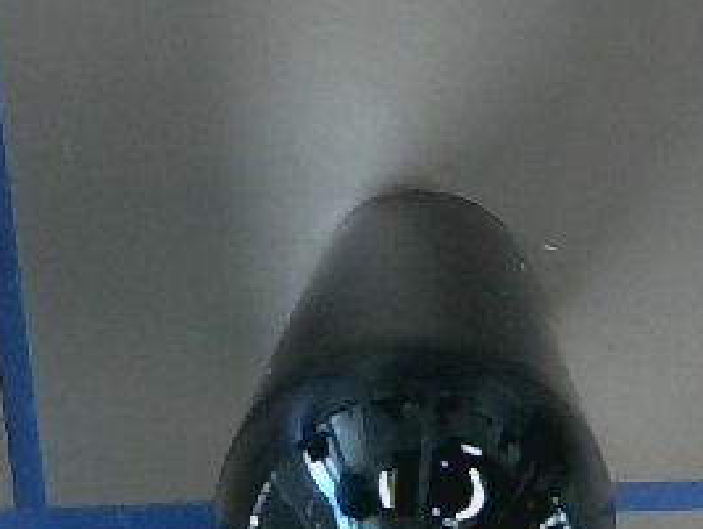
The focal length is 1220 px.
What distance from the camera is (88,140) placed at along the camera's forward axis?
35.9 centimetres

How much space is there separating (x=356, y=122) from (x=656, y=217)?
0.302ft

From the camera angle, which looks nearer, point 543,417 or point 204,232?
point 543,417

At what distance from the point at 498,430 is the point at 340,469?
28 mm

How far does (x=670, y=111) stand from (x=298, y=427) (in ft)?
0.585

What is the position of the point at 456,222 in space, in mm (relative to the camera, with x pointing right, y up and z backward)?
(28, 11, -325)

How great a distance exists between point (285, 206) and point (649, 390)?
0.123 m

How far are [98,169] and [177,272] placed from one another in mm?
38

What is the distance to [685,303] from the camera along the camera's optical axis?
35.8cm

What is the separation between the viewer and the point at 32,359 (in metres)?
0.378

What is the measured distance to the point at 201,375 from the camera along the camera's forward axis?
1.232ft

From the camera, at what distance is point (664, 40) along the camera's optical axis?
13.31 inches

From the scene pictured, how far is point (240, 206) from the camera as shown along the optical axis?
0.361 meters

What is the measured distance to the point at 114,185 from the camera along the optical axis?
14.25 inches

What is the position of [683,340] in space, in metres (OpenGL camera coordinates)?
(0.100, -0.023, -0.361)

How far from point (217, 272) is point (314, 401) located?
154mm

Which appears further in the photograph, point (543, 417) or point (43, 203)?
point (43, 203)

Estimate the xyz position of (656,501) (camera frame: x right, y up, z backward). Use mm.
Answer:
(95, -74, -375)

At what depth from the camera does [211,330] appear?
0.371 metres

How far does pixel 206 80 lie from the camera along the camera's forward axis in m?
0.352
